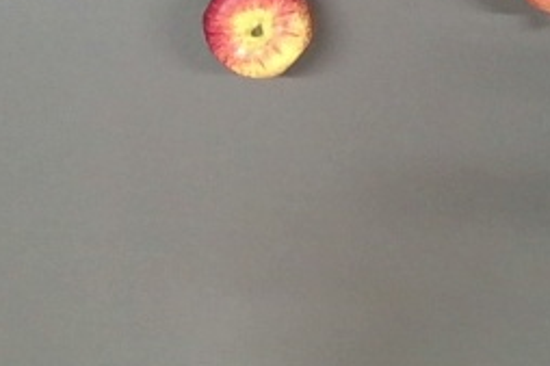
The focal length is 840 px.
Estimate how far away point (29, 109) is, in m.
0.63
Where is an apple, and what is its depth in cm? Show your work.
Location: (258, 29)
Edge pixels: (204, 23), (310, 23)
Apparent size = 310 - 204 = 106 px
Actual size ~ 6.8 cm
Depth = focal length * actual size / apparent size = 840 * 6.8 / 106 = 53.9 cm
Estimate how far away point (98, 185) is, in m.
0.64
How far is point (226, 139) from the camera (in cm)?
62.4
